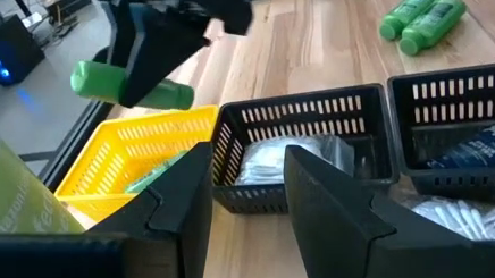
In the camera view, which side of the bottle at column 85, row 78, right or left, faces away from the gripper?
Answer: Left.
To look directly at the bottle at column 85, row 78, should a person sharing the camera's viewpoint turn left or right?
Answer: Left.
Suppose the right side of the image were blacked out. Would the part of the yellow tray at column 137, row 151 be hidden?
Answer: No.
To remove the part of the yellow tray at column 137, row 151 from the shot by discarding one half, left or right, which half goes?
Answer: Left.
